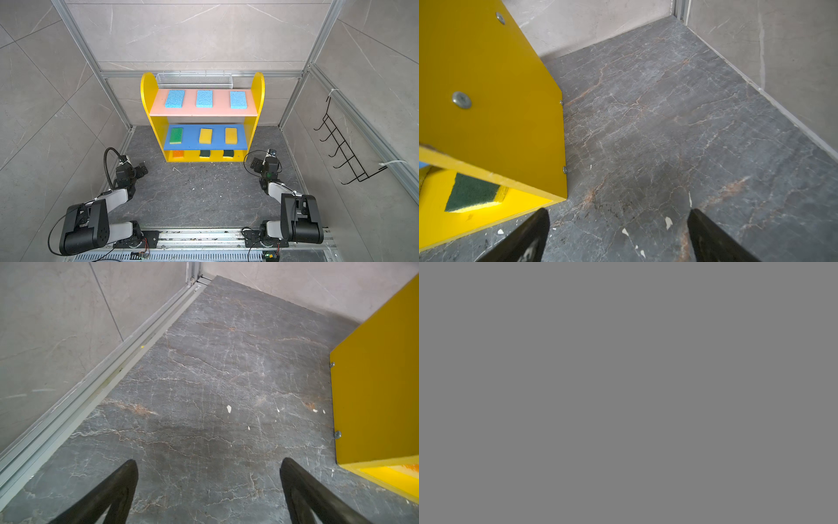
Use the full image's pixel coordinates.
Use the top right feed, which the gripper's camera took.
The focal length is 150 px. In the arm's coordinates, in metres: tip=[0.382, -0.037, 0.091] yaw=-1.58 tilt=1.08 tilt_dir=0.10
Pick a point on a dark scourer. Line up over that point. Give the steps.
Dark scourer: pixel (473, 192)
Where the gripper would land: (632, 224)
Error right in the picture ≈ -0.196 m
Error up in the picture ≈ 0.033 m
Picture right, in the arm's axes = (cos(yaw), sin(yaw)) = (cos(-1.58), sin(-1.58)) = (-0.009, -1.000)
Picture up, in the arm's axes = (-sin(yaw), cos(yaw)) = (1.000, -0.009)
Move = error right × picture right + error up × picture up = -0.196 × (-0.009, -1.000) + 0.033 × (1.000, -0.009) = (0.035, 0.196) m
Goal = tip + move = (0.382, -0.037) + (0.035, 0.196) = (0.417, 0.159) m
Distance to move = √(0.035² + 0.196²) = 0.199 m
Lined up already (within 0.02 m)? 0.199 ≥ 0.02, so no
